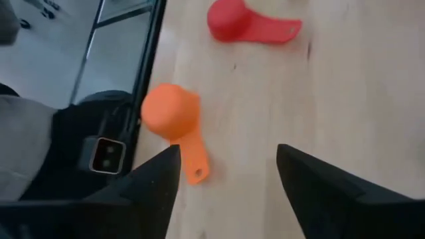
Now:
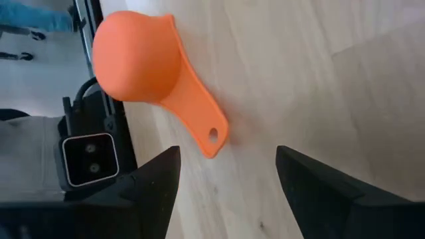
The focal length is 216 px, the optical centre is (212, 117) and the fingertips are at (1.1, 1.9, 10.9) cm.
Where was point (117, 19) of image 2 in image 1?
[171, 88]
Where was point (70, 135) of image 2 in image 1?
[101, 135]
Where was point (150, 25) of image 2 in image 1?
[186, 97]
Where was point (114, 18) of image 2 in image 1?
[169, 87]
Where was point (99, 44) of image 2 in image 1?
[155, 95]
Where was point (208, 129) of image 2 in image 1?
[196, 169]
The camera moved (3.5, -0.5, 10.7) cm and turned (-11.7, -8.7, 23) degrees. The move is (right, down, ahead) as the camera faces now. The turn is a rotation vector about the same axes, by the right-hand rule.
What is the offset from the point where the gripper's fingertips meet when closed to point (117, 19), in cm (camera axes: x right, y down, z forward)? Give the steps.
Match in image 1: (171, 88)
Lens distortion: small
With the camera's turn undone = (171, 88) rotated by (11.7, 8.7, -23) degrees = (185, 56)
Parallax in x = 185 - 117 = 68 px
Pixels from centre = 185 - 212 = -27 px
Depth = (focal length * move right - pixels from centre * move ahead) / parallax = (216 * 3.5 - (-27) * 10.7) / 68 = (756 - (-288.9)) / 68 = 1044.9 / 68 = 15.4 cm
Right of the camera = (x - centre x) * depth / focal length = (117 - 212) * 15.4 / 216 = -6.8 cm
Down from the camera = (y - centre y) * depth / focal length = (19 - 117) * 15.4 / 216 = -7.0 cm
Offset = (right, down, depth) - fingertips = (-6.8, -7.0, 15.4) - (1.1, 1.9, 10.9) = (-7.9, -8.9, 4.5) cm
Would closing now pinch that exact spot? no
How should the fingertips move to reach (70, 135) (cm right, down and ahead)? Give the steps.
Match in image 1: (101, 135)
Lens distortion: small
With the camera's turn undone = (101, 135) rotated by (11.7, 8.7, -23) degrees = (146, 125)
Parallax in x = 146 - 70 = 76 px
Pixels from centre = 146 - 212 = -66 px
Depth = (focal length * move right - pixels from centre * move ahead) / parallax = (216 * 3.5 - (-66) * 10.7) / 76 = (756 - (-706.2)) / 76 = 1462.2 / 76 = 19.2 cm
Right of the camera: about -12.8 cm
Down from the camera: about 1.6 cm
Offset = (right, down, depth) - fingertips = (-12.8, 1.6, 19.2) - (1.1, 1.9, 10.9) = (-13.9, -0.3, 8.3) cm
Would closing now pinch that exact spot? no
